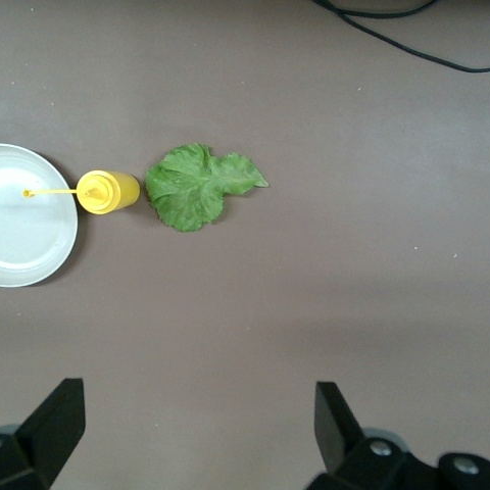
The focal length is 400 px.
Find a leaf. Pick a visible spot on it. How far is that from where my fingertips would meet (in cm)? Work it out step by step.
Where the fingertips would meet: pixel (203, 390), depth ≈ 16.4 cm
Leaf: pixel (187, 186), depth ≈ 55.3 cm
Ahead = object depth − fingertip depth = 55.3 − 16.4 = 38.9 cm
Right of the fingertips ≈ -4.8 cm
Down from the fingertips ≈ -14.4 cm
Distance = √(ahead² + right² + down²) = √(38.9² + (-4.8)² + (-14.4)²) = 41.8 cm
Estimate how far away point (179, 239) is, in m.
0.58
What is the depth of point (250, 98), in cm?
55.6
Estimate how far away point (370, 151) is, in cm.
57.4
